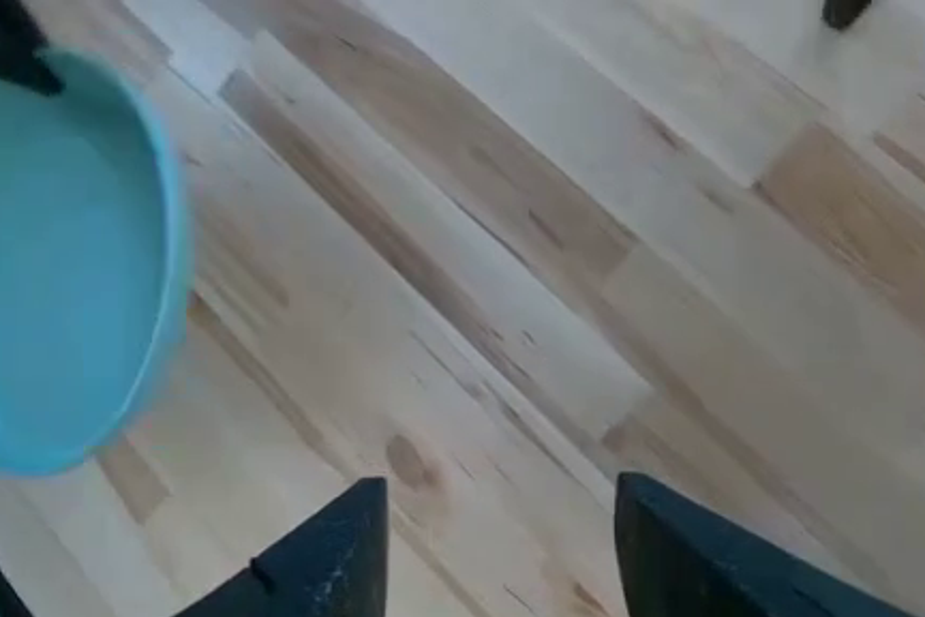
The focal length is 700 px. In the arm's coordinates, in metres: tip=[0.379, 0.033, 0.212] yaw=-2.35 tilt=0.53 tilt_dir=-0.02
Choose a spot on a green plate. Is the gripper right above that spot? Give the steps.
Green plate: pixel (41, 271)
Going straight down, the gripper lands at: (644, 434)
Offset right in the picture ≈ -0.262 m
Offset up in the picture ≈ 0.076 m
Picture right, in the arm's axes = (cos(yaw), sin(yaw)) = (cos(-2.35), sin(-2.35)) = (-0.703, -0.711)
Picture up, in the arm's axes = (-sin(yaw), cos(yaw)) = (0.711, -0.703)
Move = offset right * picture right + offset up * picture up = -0.262 * (-0.703, -0.711) + 0.076 * (0.711, -0.703) = (0.238, 0.133) m
Target = tip + move = (0.379, 0.033) + (0.238, 0.133) = (0.617, 0.166) m
Distance to move = sqrt(0.238^2 + 0.133^2) = 0.273 m
Lined up (within 0.02 m)? 0.273 >= 0.02, so no
